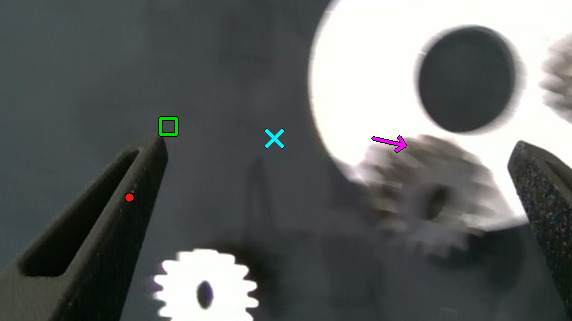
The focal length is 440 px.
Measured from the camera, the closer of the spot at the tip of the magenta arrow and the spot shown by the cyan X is the spot at the tip of the magenta arrow.
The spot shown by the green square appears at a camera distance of 23.0 cm.
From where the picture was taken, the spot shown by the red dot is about 10.0 cm away.
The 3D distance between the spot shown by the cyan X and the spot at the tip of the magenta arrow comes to 6.8 cm.
